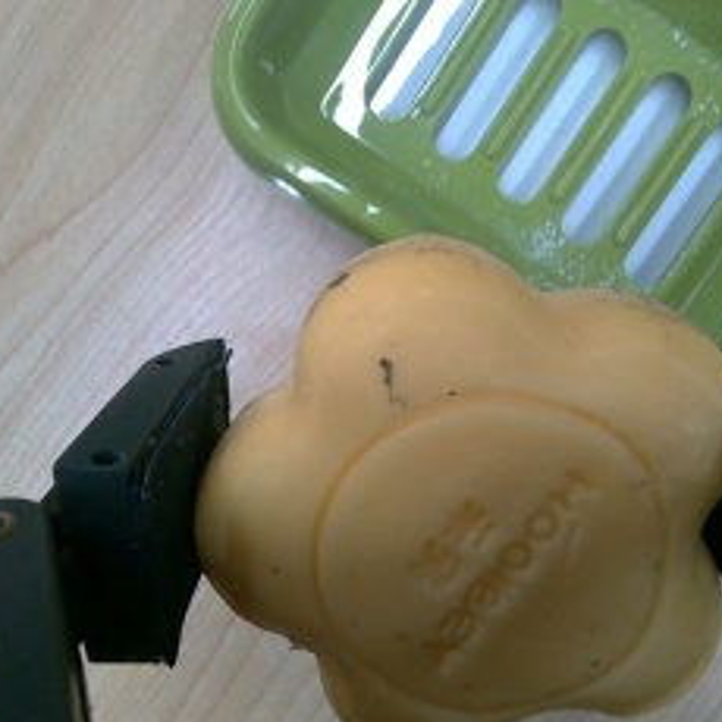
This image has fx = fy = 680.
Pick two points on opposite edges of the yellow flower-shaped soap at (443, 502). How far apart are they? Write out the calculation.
True size ≈ 5.3 cm
Endpoints: (228, 436), (717, 588)
Apparent size = √((717 - 228)² + (588 - 436)²) = 512 px
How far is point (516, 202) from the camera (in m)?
0.151
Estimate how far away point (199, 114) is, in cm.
16.1
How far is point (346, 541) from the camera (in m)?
0.061
